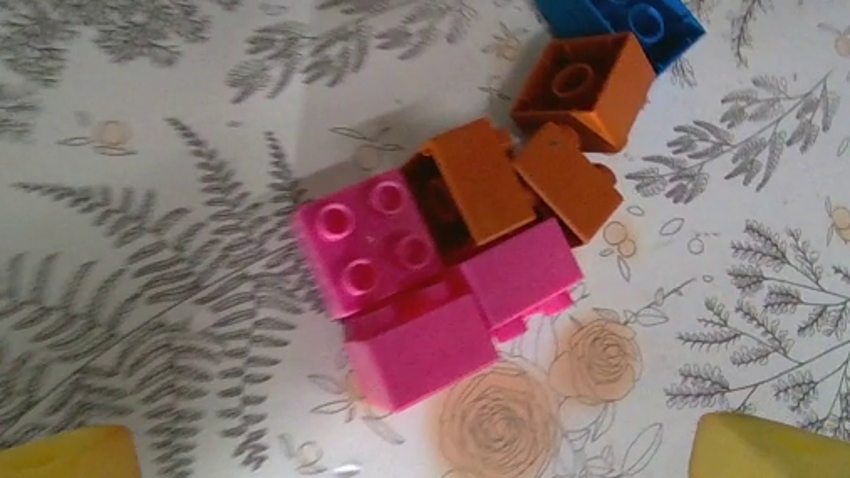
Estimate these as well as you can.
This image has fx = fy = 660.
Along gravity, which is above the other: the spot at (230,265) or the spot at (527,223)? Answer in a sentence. The one that's higher is the spot at (527,223).
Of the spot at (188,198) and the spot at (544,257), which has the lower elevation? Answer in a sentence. The one that's lower is the spot at (188,198).
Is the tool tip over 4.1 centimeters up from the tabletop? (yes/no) Yes
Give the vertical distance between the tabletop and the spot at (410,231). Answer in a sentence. The spot at (410,231) is 2.1 centimeters above the tabletop.
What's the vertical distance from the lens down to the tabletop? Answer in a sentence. The camera is 19.0 centimeters above the tabletop.
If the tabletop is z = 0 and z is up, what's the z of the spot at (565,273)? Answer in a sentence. Relative to the tabletop, the height of the spot at (565,273) is 3.2 centimeters.
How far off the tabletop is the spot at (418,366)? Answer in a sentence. Measured up from the tabletop, the spot at (418,366) is at 3.1 centimeters.
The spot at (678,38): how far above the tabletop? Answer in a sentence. Measured up from the tabletop, the spot at (678,38) is at 2.0 centimeters.
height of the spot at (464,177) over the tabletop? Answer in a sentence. Measured up from the tabletop, the spot at (464,177) is at 3.1 centimeters.
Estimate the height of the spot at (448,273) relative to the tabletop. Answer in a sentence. Measured up from the tabletop, the spot at (448,273) is at 2.5 centimeters.
